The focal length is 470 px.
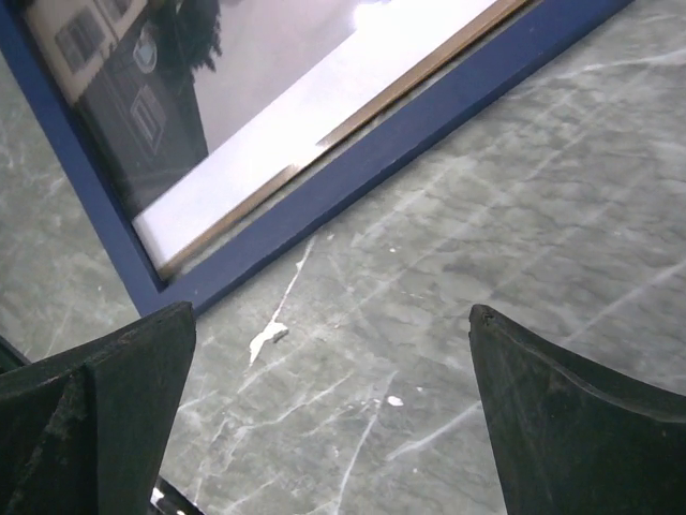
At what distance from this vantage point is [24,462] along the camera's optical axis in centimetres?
7.2

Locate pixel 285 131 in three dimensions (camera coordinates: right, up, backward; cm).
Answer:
(-3.3, 7.3, -27.0)

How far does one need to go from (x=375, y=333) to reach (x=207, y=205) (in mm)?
130

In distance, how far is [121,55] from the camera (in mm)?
312

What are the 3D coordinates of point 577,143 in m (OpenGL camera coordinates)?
(0.113, 0.055, -0.222)

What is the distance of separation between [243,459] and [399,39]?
0.851 feet

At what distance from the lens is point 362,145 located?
0.254 meters

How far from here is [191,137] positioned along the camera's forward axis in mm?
293

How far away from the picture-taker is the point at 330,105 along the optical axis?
260 millimetres

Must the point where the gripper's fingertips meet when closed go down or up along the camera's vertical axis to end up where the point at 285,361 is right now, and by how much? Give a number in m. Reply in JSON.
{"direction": "down", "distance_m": 0.043}

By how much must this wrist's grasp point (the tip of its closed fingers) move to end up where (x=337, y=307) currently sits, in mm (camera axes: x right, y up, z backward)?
(1, -10, -114)

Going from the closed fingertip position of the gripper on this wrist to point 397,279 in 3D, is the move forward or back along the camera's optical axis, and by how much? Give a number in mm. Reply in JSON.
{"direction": "forward", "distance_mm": 102}

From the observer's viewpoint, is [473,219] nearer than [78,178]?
Yes

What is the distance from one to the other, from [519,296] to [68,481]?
0.667ft

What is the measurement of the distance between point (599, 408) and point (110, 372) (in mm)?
92

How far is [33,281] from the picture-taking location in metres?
0.341

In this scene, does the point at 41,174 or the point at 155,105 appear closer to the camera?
the point at 155,105

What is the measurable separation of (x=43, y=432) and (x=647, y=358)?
0.773 ft

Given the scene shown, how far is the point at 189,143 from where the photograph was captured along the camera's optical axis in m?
0.294

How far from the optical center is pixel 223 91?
0.284 meters

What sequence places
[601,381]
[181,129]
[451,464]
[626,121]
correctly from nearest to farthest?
1. [601,381]
2. [626,121]
3. [451,464]
4. [181,129]

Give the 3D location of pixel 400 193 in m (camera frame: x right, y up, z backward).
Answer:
(0.031, 0.034, -0.250)

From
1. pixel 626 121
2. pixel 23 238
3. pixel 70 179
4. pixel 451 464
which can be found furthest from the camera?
pixel 23 238

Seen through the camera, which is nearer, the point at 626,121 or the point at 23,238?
the point at 626,121

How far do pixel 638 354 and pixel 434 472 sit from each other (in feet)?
0.384

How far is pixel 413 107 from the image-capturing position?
0.801 feet

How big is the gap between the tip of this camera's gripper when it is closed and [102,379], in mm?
72
